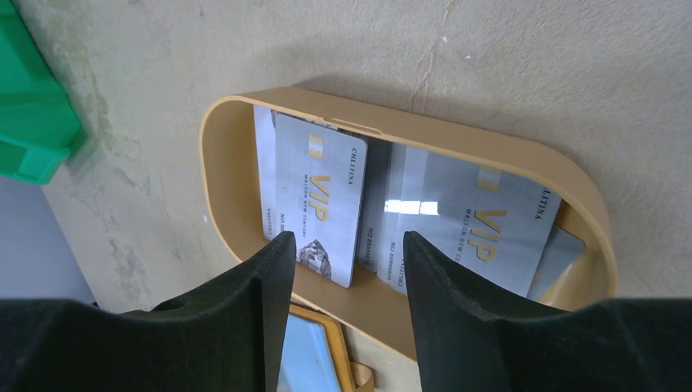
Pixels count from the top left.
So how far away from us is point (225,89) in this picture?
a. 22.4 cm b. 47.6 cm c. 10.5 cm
a. 22.4 cm
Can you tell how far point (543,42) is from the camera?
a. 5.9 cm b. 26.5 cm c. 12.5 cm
c. 12.5 cm
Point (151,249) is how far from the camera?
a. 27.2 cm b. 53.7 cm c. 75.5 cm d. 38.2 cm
d. 38.2 cm
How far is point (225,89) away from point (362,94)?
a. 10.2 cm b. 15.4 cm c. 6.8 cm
a. 10.2 cm
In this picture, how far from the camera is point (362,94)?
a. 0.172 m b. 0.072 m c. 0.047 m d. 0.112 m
a. 0.172 m
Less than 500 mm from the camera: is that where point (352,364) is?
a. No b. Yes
b. Yes
